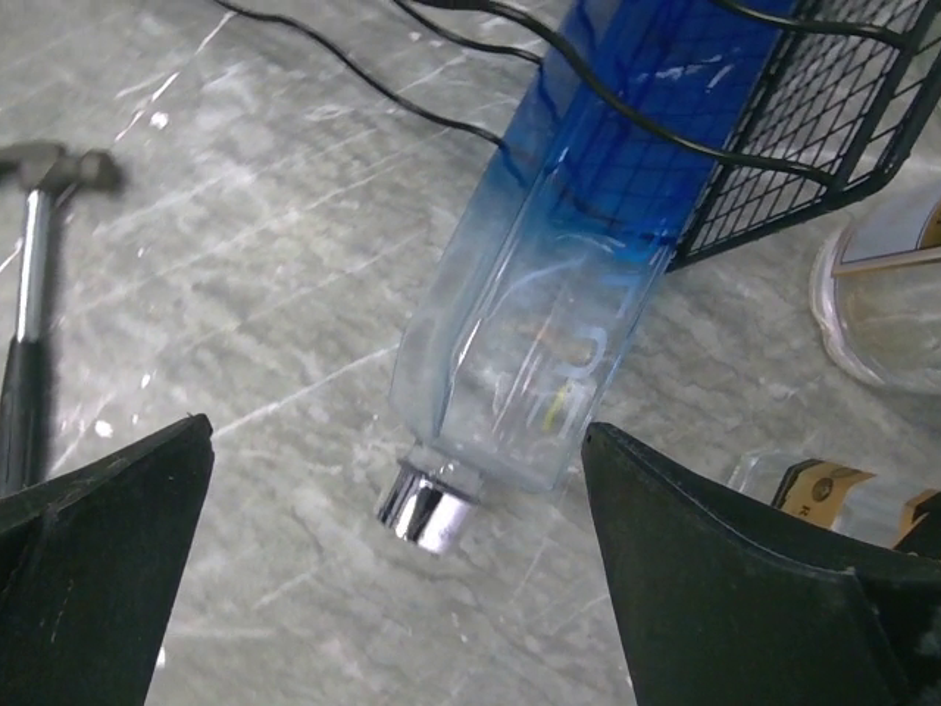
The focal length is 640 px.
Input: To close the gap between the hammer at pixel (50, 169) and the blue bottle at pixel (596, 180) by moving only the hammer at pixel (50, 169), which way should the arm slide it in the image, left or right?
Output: right
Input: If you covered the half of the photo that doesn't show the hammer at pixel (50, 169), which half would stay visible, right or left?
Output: left
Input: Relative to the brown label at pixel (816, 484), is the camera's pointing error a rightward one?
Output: no
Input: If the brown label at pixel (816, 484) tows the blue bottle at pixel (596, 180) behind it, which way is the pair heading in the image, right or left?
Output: right
